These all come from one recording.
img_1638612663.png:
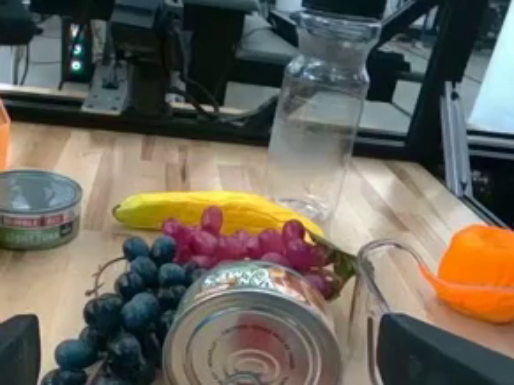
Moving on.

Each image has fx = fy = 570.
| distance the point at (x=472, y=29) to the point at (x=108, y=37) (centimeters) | 45.8 |
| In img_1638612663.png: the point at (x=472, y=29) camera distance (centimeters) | 77.9 |
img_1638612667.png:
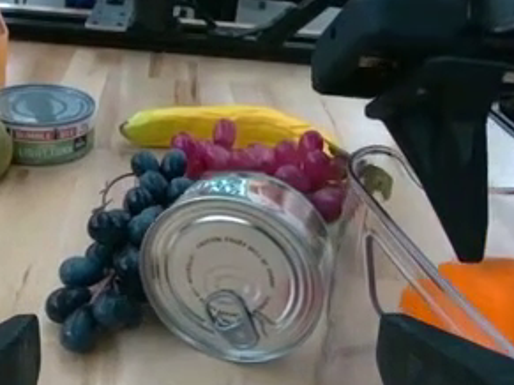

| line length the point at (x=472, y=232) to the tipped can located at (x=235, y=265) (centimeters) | 9.4 |
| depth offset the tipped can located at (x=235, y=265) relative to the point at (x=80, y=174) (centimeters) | -16.1 |
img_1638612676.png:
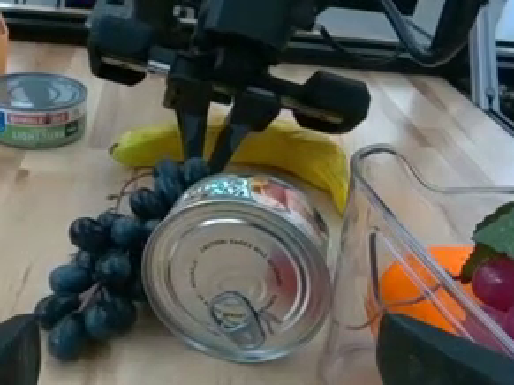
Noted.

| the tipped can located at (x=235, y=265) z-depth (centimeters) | 24.8 |
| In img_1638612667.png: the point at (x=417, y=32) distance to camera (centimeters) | 22.5 |
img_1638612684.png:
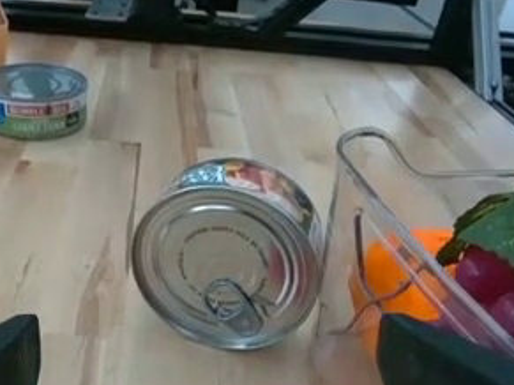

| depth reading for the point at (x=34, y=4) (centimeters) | 69.4 |
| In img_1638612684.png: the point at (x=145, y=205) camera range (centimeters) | 37.4 |
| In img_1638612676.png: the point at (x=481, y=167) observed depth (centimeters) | 55.5 |
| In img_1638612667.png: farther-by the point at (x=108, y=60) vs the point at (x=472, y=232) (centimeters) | 40.3 |
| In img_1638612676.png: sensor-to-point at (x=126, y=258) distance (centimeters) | 27.2 |
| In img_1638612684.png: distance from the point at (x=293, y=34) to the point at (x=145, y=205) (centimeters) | 43.8 |
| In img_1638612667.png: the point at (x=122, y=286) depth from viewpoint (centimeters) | 27.0 |
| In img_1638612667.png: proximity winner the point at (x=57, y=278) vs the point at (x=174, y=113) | point at (x=57, y=278) |
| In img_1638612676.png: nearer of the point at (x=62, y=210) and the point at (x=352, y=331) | point at (x=352, y=331) |
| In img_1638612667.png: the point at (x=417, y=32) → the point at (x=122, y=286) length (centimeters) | 16.6 |
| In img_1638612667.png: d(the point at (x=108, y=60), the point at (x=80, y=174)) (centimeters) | 27.3 |
